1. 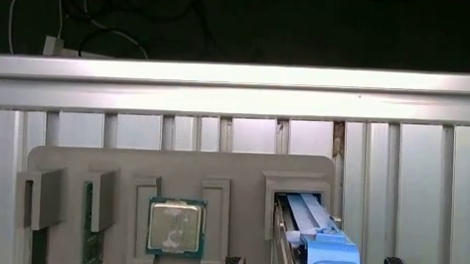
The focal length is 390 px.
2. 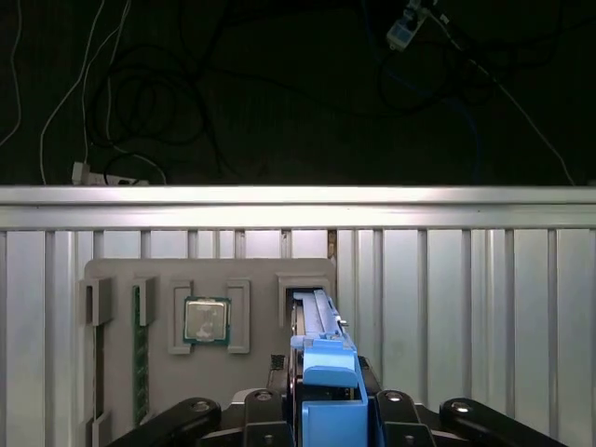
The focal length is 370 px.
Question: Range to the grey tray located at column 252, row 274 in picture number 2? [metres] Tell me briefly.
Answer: Around 0.308 m.

